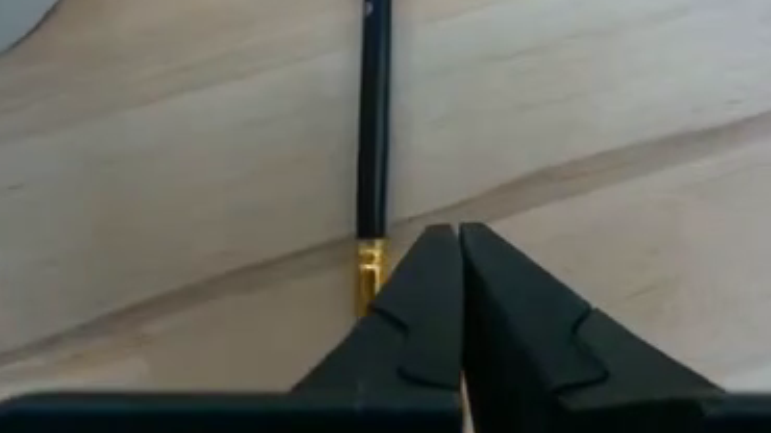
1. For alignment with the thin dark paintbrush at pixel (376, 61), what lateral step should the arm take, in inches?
left: 0.6in
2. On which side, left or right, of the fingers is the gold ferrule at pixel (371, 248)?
left
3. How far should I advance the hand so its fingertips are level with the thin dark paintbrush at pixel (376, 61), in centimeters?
4.9cm
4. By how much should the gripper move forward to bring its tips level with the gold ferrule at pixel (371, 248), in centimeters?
3.0cm
